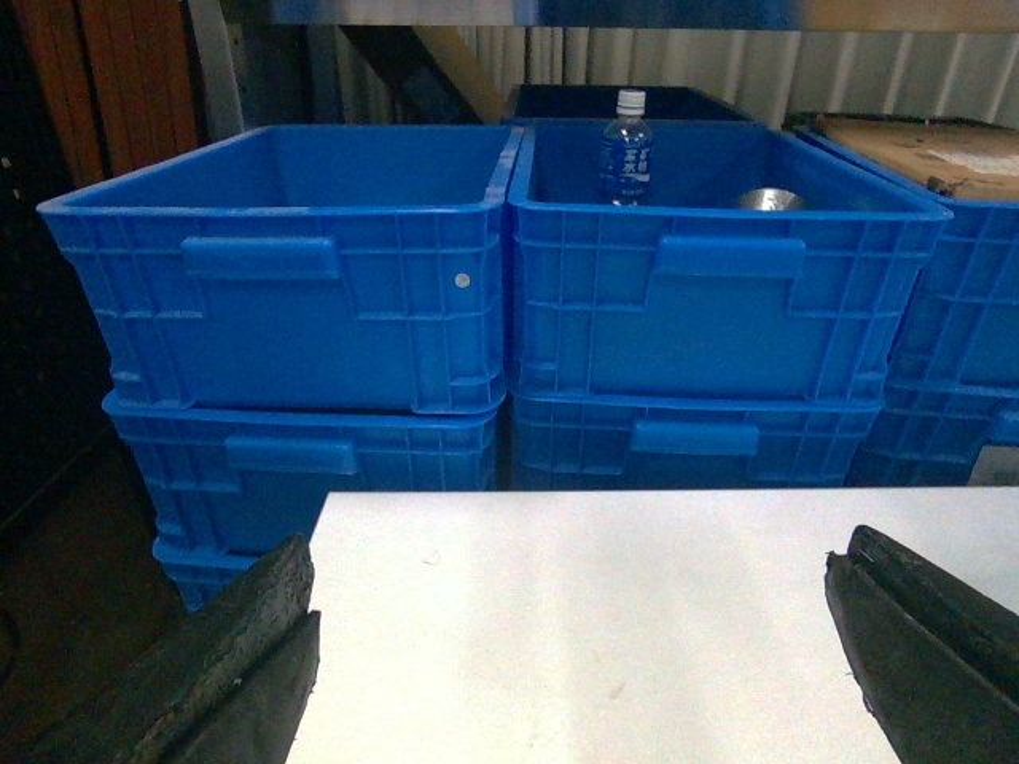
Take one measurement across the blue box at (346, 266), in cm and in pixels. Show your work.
True size ≈ 30.0 cm
Opposite edges: (71, 261), (501, 270)
Size in pixels = √((501 − 71)² + (270 − 261)²) = 430 px
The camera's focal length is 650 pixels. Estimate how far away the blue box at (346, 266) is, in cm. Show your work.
Distance from the camera = focal length × true size ÷ size in pixels = 650 × 30.0 ÷ 430 = 45.3 cm
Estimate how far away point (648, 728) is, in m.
0.337
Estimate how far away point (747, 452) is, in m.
0.532
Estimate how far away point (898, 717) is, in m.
0.085
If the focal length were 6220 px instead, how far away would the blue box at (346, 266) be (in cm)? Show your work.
Distance from the camera = focal length × true size ÷ size in pixels = 6220 × 30.0 ÷ 430 = 434.0 cm
